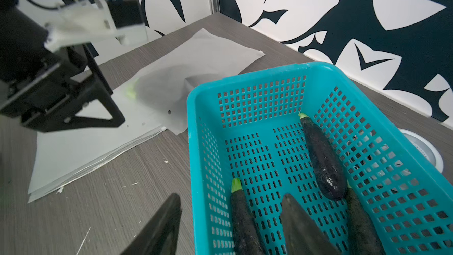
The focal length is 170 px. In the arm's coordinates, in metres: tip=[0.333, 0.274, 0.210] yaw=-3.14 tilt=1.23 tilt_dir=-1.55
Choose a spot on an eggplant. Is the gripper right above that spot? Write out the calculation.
Eggplant: at (327, 167)
Where the gripper would land: (242, 244)
Offset right in the picture ≈ 0.127 m
Offset up in the picture ≈ 0.085 m
Picture right, in the arm's axes = (cos(yaw), sin(yaw)) = (cos(-3.14), sin(-3.14)) = (-1.000, -0.002)
Picture up, in the arm's axes = (-sin(yaw), cos(yaw)) = (0.002, -1.000)
Move = offset right × picture right + offset up × picture up = 0.127 × (-1.000, -0.002) + 0.085 × (0.002, -1.000) = (-0.127, -0.085) m
New position = tip + move = (0.333, 0.274) + (-0.127, -0.085) = (0.206, 0.189) m
Length of the move = √((-0.127)² + (-0.085)²) = 0.153 m
Lined up (within 0.02 m)? 0.153 ≥ 0.02, so no
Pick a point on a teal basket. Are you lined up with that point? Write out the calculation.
Teal basket: at (245, 132)
Where the gripper would land: (242, 244)
Offset right in the picture ≈ 0.007 m
Offset up in the picture ≈ 0.170 m
Picture right, in the arm's axes = (cos(yaw), sin(yaw)) = (cos(-3.14), sin(-3.14)) = (-1.000, -0.002)
Picture up, in the arm's axes = (-sin(yaw), cos(yaw)) = (0.002, -1.000)
Move = offset right × picture right + offset up × picture up = 0.007 × (-1.000, -0.002) + 0.170 × (0.002, -1.000) = (-0.007, -0.170) m
New position = tip + move = (0.333, 0.274) + (-0.007, -0.170) = (0.326, 0.104) m
Length of the move = √((-0.007)² + (-0.170)²) = 0.170 m
Lined up (within 0.02 m)? 0.170 ≥ 0.02, so no
